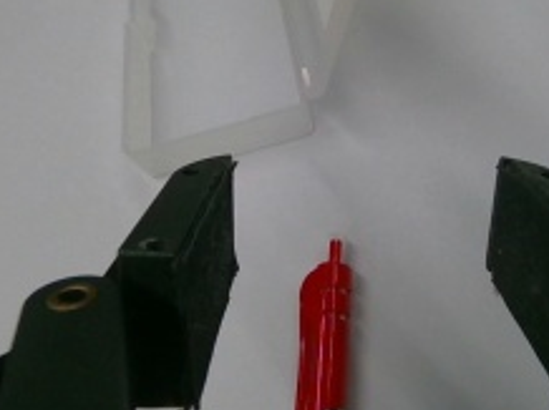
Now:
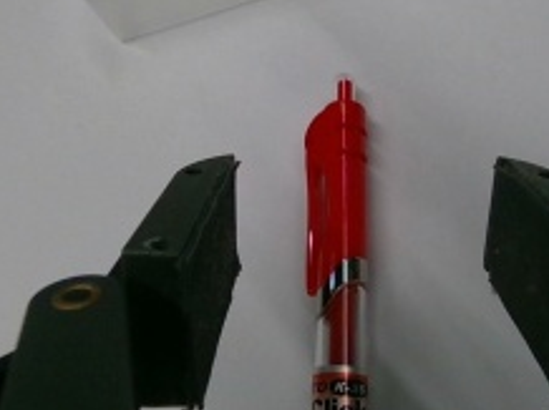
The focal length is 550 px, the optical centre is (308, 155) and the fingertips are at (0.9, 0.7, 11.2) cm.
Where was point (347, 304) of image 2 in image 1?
out of view
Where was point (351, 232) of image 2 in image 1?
[333, 387]
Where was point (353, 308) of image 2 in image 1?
out of view
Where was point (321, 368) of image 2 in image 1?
out of view
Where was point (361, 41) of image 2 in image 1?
[355, 196]
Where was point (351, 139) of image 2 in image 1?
[338, 298]
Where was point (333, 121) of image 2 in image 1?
[323, 282]
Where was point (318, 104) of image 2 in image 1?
[312, 261]
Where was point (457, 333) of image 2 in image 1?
out of view
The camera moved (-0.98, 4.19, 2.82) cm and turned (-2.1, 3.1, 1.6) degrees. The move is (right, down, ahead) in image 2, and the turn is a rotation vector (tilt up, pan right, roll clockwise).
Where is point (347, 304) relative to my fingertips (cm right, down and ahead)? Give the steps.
Match in image 1: out of view, so can't triangulate
Estimated depth ≈ 12.2 cm
Right of the camera = (x - centre x) * depth / focal length = (347 - 308) * 12.2 / 550 = 0.9 cm
Down from the camera = (y - centre y) * depth / focal length = (304 - 155) * 12.2 / 550 = 3.3 cm
From the fingertips = (right, down, depth) - fingertips = (0.9, 3.3, 12.2) - (0.9, 0.7, 11.2) = (0.0, 2.6, 1.0) cm
Between the fingers? no
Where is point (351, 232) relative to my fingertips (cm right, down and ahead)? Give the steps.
Match in image 1: (333, 387)
Lens distortion: small
Without the rotation = (333, 387) rotated by (2.1, -3.1, -1.6) degrees = (309, 363)
Shift in y = 363 - 232 = 131 px
Pixels from centre = 363 - 155 = 208 px
Depth = (focal length * move down - pixels from centre * move ahead) / shift = (550 * 4.19 - 208 * 2.82) / 131 = (2304.5 - 586.56) / 131 = 1717.94 / 131 = 13.1 cm
Right of the camera = (x - centre x) * depth / focal length = (351 - 308) * 13.1 / 550 = 1.0 cm
Down from the camera = (y - centre y) * depth / focal length = (232 - 155) * 13.1 / 550 = 1.8 cm
From the fingertips = (right, down, depth) - fingertips = (1.0, 1.8, 13.1) - (0.9, 0.7, 11.2) = (0.1, 1.1, 1.9) cm
Between the fingers? maybe
